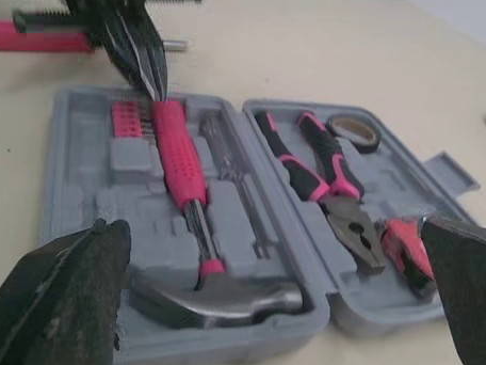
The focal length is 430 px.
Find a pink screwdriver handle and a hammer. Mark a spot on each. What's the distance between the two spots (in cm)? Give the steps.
Pink screwdriver handle: at (180, 160), depth: about 24.2 cm
Hammer: at (223, 301), depth: about 17.4 cm
Difference in the image plane: about 6.8 cm
Depth difference = 24.2 - 17.4 = 6.8 cm
Total distance = sqrt(difference in the image plane^2 + depth difference^2) = sqrt(6.8^2 + 6.8^2) = 9.6 cm
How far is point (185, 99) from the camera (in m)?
0.296
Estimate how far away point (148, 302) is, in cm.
17.1
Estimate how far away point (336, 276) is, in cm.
19.6
